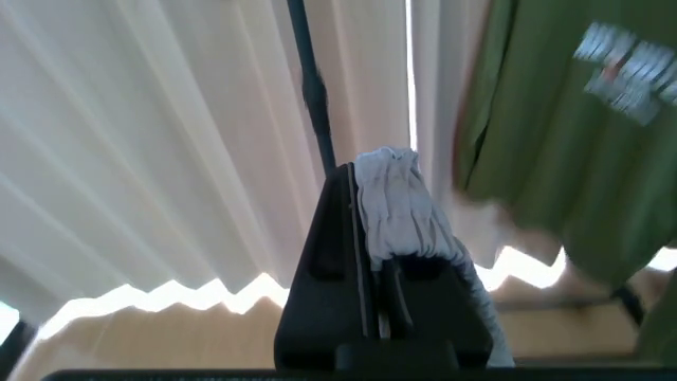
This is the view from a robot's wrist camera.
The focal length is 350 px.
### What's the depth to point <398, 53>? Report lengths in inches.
23.0 inches

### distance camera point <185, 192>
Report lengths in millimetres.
840 millimetres

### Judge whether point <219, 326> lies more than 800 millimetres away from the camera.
yes

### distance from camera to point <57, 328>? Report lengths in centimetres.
122.2 centimetres

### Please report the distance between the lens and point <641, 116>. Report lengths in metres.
0.443 metres

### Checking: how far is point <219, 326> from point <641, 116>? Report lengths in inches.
45.5 inches

